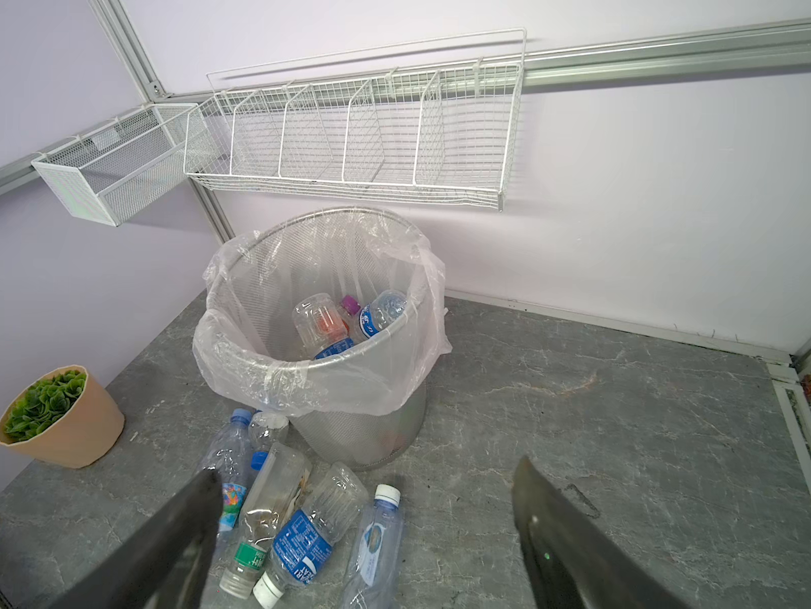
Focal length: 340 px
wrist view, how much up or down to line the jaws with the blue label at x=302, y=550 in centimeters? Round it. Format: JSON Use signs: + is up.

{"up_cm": -35}

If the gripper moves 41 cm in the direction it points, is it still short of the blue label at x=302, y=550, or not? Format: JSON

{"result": false}

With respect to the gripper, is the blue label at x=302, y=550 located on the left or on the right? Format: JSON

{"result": "left"}

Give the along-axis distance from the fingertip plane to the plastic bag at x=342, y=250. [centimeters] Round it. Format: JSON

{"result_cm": 43}

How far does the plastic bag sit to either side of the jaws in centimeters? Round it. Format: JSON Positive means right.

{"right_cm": -3}

